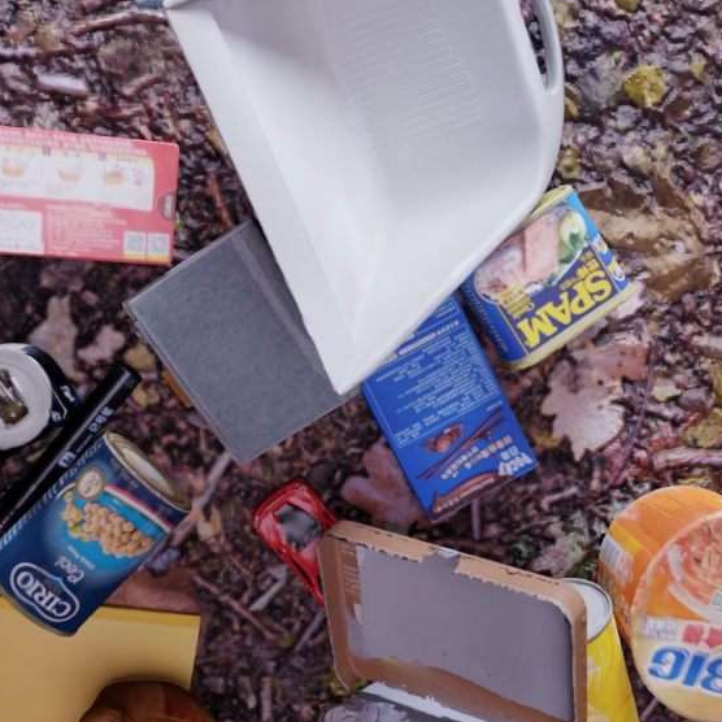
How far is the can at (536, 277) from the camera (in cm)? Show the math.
Edges: (478, 321), (602, 237)
Real size ~ 9.9 cm
Apparent size = sqrt((602 - 478)**2 + (321 - 237)**2) = 150 px
Focal length ~ 1190 px
Distance = focal length * real size / apparent size = 1190 * 9.9 / 150 = 78.5 cm
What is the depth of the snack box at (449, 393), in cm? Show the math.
Edges: (424, 319), (506, 484)
Real size ~ 12.4 cm
Apparent size = sqrt((506 - 424)**2 + (484 - 319)**2) = 184 px
Distance = focal length * real size / apparent size = 1190 * 12.4 / 184 = 80.2 cm
